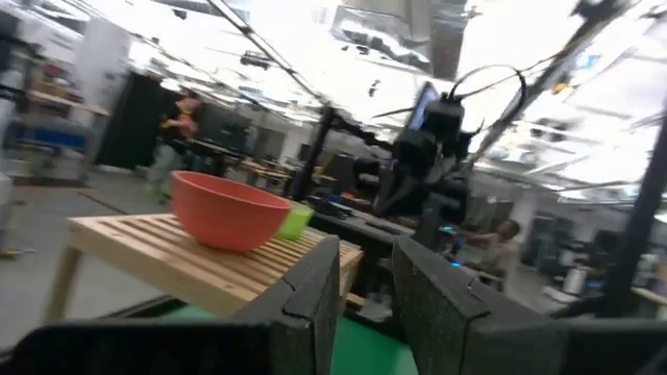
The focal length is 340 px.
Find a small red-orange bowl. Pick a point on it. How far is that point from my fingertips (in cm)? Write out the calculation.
Where the fingertips would meet: pixel (367, 249), depth ≈ 11.0 cm
Small red-orange bowl: pixel (230, 214), depth ≈ 36.0 cm
Ahead = object depth - fingertip depth = 36.0 - 11.0 = 25.0 cm
Right of the fingertips ≈ -12.3 cm
Down from the fingertips ≈ 0.6 cm
Distance = sqrt(ahead^2 + right^2 + down^2) = sqrt(25.0^2 + (-12.3)^2 + 0.6^2) = 27.9 cm
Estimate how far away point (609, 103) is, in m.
3.839
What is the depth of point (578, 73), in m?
3.471
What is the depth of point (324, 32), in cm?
403.2
